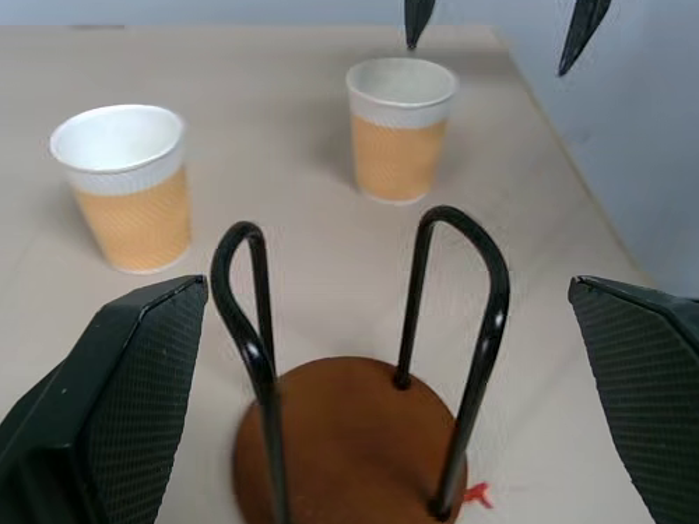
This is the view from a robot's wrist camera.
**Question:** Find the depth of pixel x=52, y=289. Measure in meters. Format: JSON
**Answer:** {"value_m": 0.324}

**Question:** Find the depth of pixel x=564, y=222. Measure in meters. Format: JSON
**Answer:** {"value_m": 0.384}

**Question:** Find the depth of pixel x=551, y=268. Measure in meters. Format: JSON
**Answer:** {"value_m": 0.351}

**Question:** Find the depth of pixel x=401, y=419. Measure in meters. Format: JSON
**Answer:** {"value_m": 0.261}

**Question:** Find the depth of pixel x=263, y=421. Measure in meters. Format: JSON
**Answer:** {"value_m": 0.162}

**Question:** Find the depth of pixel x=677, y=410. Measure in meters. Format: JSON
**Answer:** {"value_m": 0.075}

